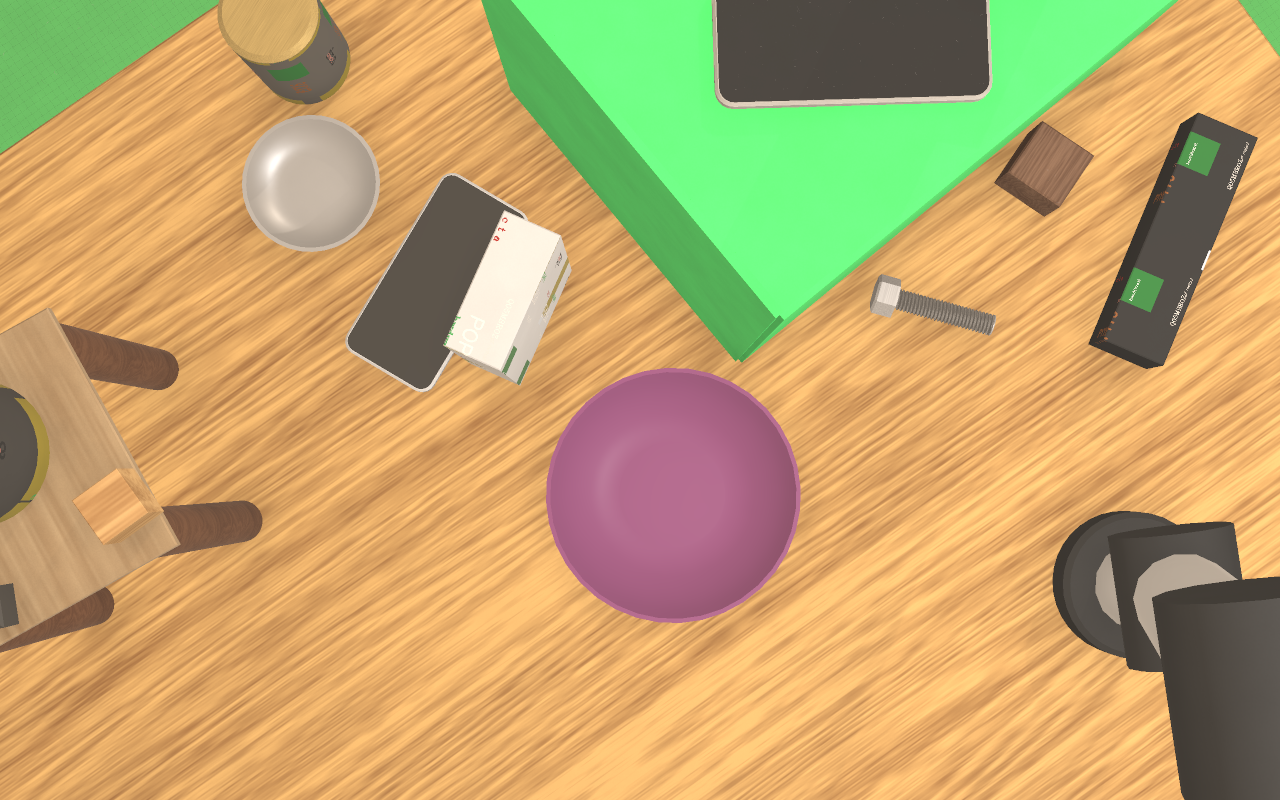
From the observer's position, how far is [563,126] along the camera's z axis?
1001 mm

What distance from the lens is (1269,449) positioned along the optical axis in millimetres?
1113

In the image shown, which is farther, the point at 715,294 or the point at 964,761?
the point at 964,761

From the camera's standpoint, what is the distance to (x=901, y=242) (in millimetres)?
1119

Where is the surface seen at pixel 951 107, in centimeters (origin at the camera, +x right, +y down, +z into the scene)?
(16.2, -15.3, 80.4)

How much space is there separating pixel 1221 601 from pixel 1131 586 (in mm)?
361

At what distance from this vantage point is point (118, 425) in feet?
3.646

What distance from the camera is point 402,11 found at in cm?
112.6

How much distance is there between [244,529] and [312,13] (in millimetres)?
350

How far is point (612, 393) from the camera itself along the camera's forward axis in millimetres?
1080

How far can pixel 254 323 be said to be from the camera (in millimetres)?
1115

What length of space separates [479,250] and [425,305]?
0.055 meters

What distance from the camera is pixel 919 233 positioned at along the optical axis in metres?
1.120

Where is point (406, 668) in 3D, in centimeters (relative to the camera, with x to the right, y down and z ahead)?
(-16.7, 19.2, 110.4)

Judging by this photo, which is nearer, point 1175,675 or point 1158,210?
point 1175,675

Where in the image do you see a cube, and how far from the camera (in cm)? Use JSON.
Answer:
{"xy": [117, 505], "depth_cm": 85.2}

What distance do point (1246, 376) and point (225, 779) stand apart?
0.789 meters
